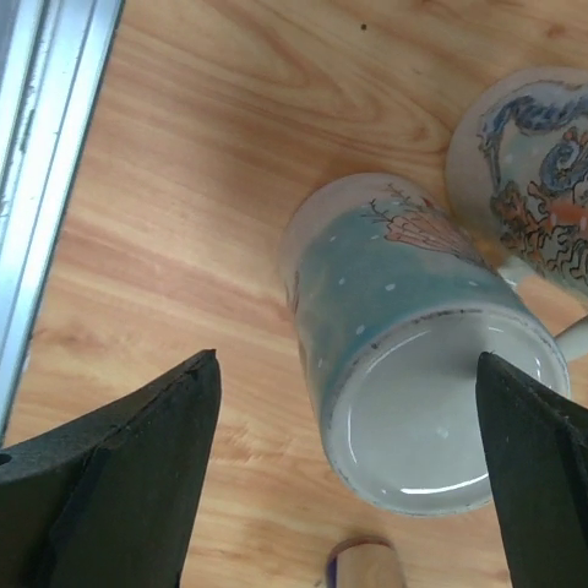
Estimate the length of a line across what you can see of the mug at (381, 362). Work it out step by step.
Physical span ~ 6.9 cm
Edges: (317, 418), (491, 270)
Span in the image = sqrt((491 - 317)**2 + (418 - 270)**2) = 228 px
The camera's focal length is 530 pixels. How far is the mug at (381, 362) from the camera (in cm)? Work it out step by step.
Distance from the camera = focal length * physical span / span in the image = 530 * 6.9 / 228 = 16.0 cm
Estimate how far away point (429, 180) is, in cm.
26.5
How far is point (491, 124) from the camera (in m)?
0.230
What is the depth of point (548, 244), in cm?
18.3
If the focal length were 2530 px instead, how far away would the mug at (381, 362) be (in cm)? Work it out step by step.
Distance from the camera = focal length * physical span / span in the image = 2530 * 6.9 / 228 = 76.6 cm
